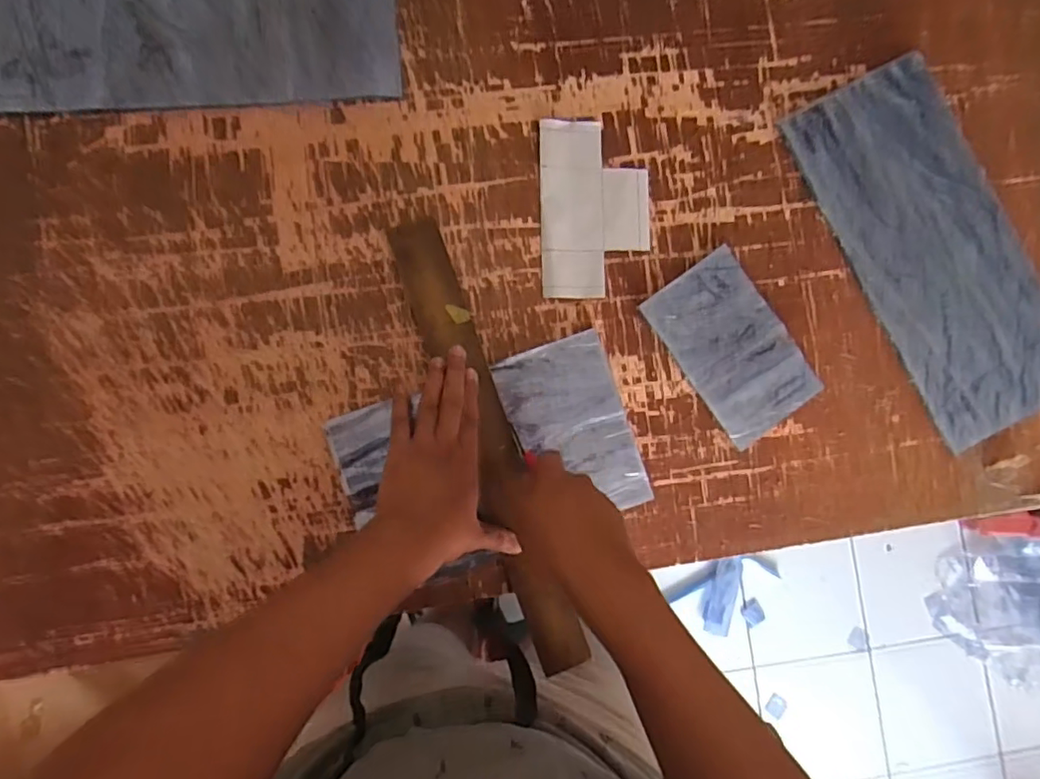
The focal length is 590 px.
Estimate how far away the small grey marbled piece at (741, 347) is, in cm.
56.9
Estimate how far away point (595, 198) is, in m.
0.560
